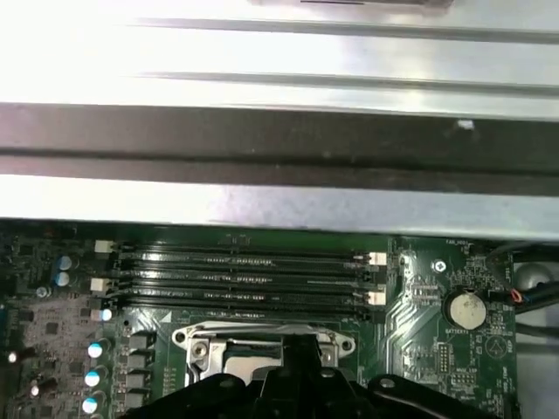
Q: Is the separation between the spot at pixel 188,325 and the camera under 16 in? Return a boolean.
A: True
Q: What's the depth to the spot at pixel 242,248 in inches?
A: 7.9
Q: Could you estimate how far the round silver battery @ 464,307 is from the camera in inches?
A: 7.5
Q: Please identify which of the spot at pixel 271,401 and the spot at pixel 496,331 is nearest the camera.
A: spot at pixel 271,401
